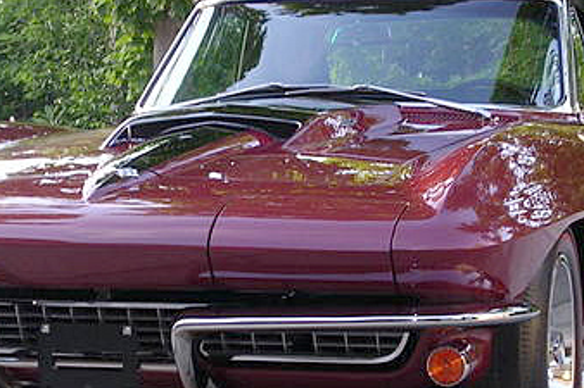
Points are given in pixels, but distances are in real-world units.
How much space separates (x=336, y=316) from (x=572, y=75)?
6.81 ft

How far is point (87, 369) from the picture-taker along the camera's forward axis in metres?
4.55

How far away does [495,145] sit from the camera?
465cm

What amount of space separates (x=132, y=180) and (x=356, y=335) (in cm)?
78

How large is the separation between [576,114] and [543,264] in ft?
4.60

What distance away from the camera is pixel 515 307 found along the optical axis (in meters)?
4.32

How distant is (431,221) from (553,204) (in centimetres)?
57

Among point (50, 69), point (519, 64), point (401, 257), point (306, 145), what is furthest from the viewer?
point (50, 69)

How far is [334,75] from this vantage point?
5951 mm

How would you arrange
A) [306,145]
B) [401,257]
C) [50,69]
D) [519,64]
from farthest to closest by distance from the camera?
[50,69] > [519,64] > [306,145] > [401,257]

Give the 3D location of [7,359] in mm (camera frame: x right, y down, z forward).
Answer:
(-734, 428, 4620)

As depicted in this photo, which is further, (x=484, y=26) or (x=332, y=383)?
(x=484, y=26)

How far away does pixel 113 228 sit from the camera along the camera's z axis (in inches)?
174

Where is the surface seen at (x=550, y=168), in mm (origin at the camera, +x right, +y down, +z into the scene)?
(689, -69, 4805)

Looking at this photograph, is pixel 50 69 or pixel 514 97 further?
pixel 50 69

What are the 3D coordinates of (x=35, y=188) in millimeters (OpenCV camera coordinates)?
(-687, -14, 4795)

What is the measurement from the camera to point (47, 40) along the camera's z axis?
38724 millimetres

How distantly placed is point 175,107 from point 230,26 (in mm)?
603

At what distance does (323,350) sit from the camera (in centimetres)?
439

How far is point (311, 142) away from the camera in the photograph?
507cm

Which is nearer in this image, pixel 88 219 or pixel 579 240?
pixel 88 219

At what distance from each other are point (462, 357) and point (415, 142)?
88 centimetres

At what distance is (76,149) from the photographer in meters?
5.45
